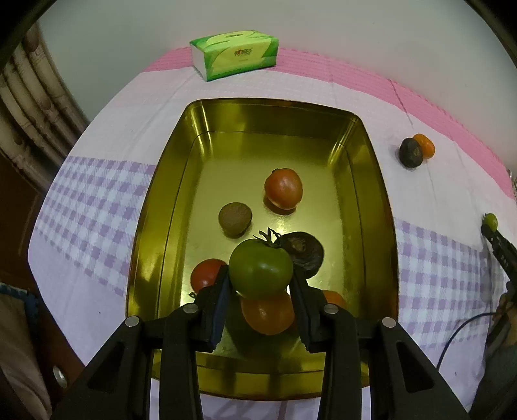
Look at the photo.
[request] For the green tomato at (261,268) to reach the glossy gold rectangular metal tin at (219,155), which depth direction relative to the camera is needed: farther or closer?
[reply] farther
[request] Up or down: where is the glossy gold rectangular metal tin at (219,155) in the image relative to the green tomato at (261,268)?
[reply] up
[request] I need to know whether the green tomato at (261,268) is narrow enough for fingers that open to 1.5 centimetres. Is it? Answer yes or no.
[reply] no
